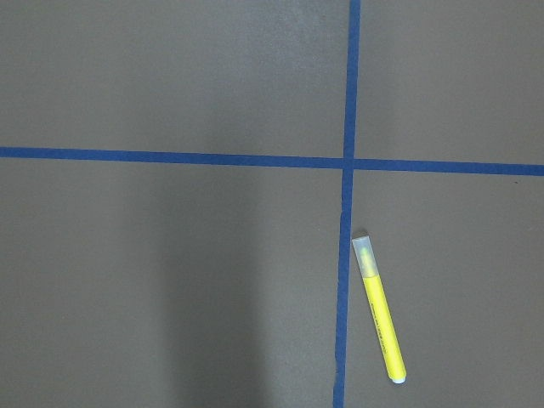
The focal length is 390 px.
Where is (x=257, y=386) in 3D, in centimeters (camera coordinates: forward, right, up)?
(37.2, -1.3, -17.5)

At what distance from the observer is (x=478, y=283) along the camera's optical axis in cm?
36.2

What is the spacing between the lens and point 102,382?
37.9 centimetres

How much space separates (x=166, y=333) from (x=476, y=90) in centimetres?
36.9

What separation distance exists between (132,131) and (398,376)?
1.104 feet

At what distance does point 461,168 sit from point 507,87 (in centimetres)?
8.6

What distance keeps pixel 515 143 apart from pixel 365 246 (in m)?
0.167

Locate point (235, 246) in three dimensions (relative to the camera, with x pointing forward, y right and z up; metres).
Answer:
(0.372, -0.035, -0.041)

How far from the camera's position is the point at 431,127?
362mm

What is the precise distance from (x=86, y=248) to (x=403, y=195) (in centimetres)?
30.6

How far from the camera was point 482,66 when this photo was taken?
0.359 metres

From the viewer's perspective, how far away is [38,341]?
1.252 ft

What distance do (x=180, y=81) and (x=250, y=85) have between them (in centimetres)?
6.7

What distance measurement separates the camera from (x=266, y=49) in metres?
0.369

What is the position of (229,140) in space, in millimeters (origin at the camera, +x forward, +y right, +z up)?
(371, -40, 59)

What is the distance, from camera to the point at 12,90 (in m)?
0.381

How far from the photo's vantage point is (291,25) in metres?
0.368

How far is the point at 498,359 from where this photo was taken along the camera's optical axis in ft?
1.187
